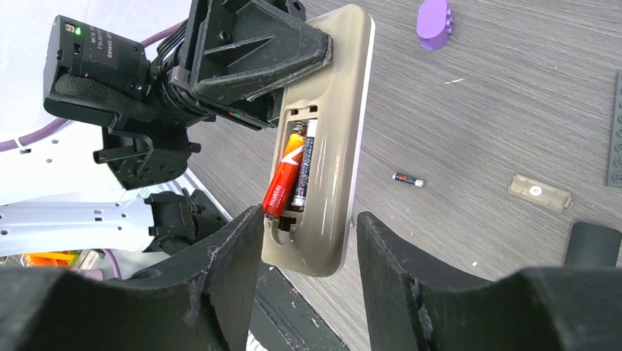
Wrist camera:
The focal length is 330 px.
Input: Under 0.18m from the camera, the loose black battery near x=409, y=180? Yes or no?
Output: no
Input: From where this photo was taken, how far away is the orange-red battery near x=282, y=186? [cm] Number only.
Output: 15.5
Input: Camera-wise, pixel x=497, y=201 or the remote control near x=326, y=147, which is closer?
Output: remote control near x=326, y=147
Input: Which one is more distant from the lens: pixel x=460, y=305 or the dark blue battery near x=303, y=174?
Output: dark blue battery near x=303, y=174
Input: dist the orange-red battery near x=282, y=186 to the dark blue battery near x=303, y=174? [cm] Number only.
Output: 1.1
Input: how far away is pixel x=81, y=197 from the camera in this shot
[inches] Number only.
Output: 16.1
